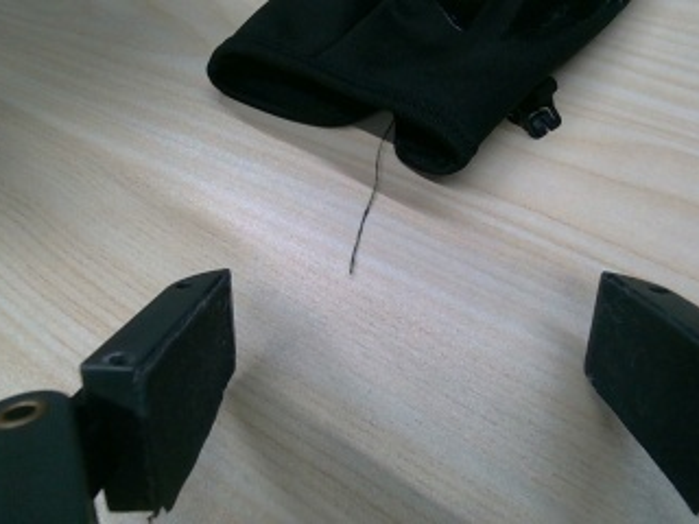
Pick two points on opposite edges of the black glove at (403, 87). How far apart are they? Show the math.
Actual size ~ 10.2 cm
Endpoints: (219, 87), (553, 87)
Apparent size = 553 - 219 = 334 px
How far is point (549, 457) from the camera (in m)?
0.097
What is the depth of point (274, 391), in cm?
10.5
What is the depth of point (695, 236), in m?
0.121
